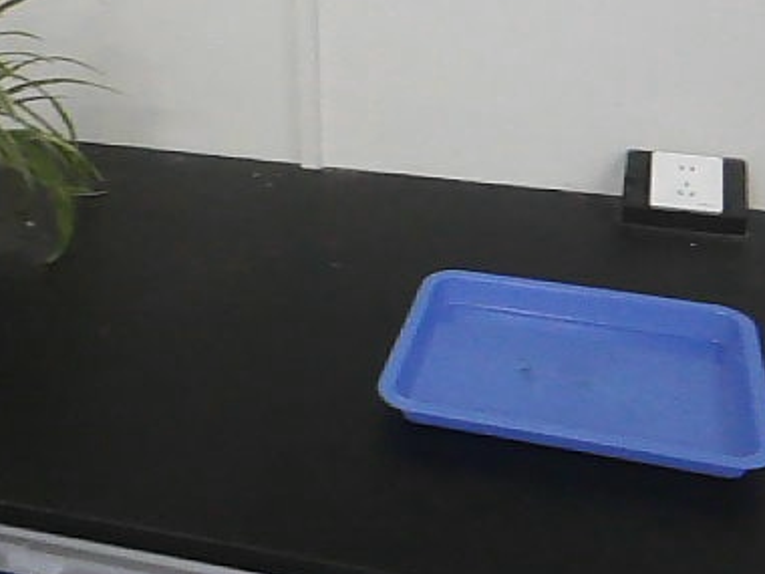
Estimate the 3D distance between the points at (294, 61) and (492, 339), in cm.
53.7
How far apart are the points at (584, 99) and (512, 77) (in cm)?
9.8
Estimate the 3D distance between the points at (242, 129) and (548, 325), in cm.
59.4
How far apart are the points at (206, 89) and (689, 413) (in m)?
0.81
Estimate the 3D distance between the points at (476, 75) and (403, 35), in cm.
10.9
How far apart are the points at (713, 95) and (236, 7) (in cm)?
63.5
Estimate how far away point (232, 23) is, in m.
1.34
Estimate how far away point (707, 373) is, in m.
0.92
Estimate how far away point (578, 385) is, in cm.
91.7
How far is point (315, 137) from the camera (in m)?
1.38
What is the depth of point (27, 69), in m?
1.44
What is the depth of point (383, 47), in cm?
130.9
